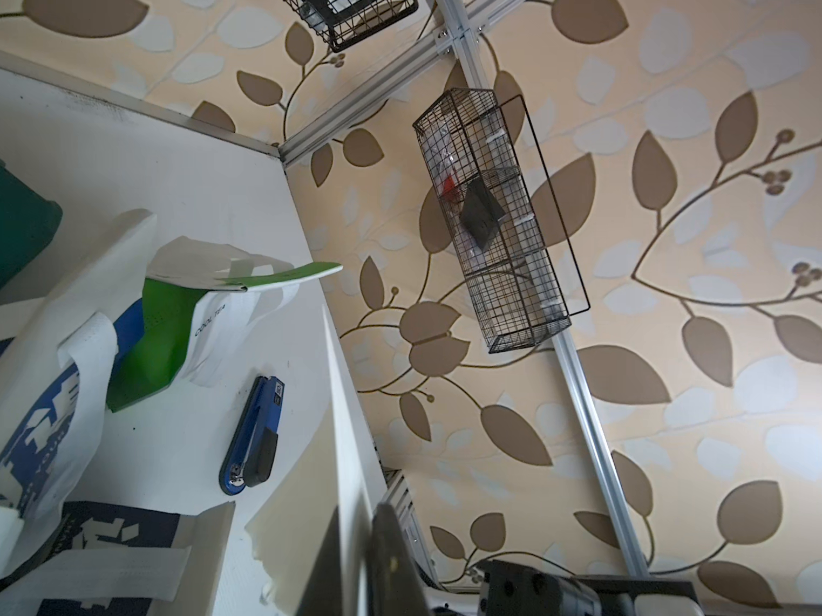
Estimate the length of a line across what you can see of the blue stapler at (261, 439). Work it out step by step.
Physical span ≈ 6.0 cm
Endpoints: (236, 429), (276, 445)
Span in pixels = √((276 − 236)² + (445 − 429)²) = 43 px
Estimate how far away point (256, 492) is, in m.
0.502
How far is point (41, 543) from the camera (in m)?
0.218
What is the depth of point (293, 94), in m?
0.658
